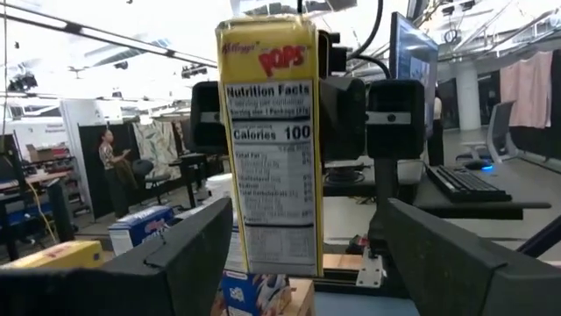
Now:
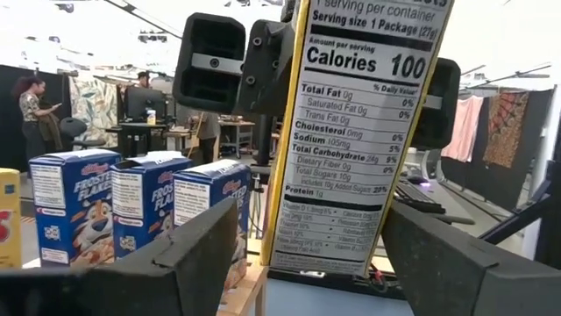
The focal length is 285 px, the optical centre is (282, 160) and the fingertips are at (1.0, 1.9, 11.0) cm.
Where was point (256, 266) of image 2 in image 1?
[302, 289]
